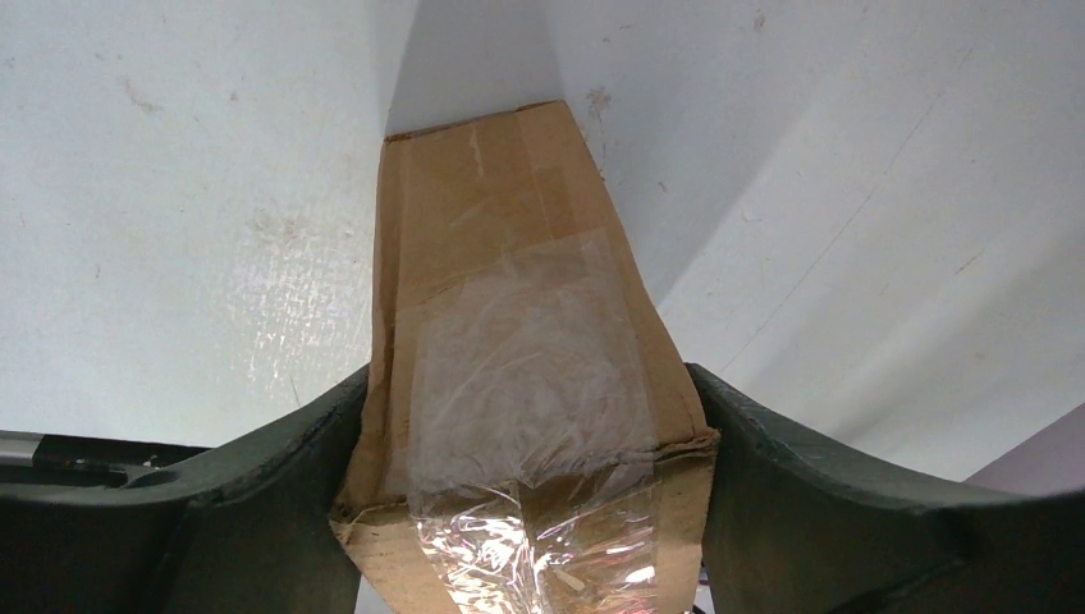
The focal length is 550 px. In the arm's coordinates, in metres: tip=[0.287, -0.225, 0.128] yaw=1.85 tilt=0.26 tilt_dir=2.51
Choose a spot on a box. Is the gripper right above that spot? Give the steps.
Box: pixel (491, 192)
Going straight down, the gripper lands at: (537, 373)
Gap right in the picture ≈ -0.003 m
Gap up in the picture ≈ 0.024 m
Picture right, in the arm's axes = (cos(yaw), sin(yaw)) = (cos(1.85), sin(1.85)) = (-0.276, 0.961)
Picture up, in the arm's axes = (-sin(yaw), cos(yaw)) = (-0.961, -0.276)
Move = gap right × picture right + gap up × picture up = -0.003 × (-0.276, 0.961) + 0.024 × (-0.961, -0.276) = (-0.022, -0.010) m
Target = tip + move = (0.287, -0.225) + (-0.022, -0.010) = (0.265, -0.235) m
Length of the move = √((-0.022)² + (-0.010)²) = 0.024 m
Lined up (within 0.02 m)? 0.024 ≥ 0.02, so no
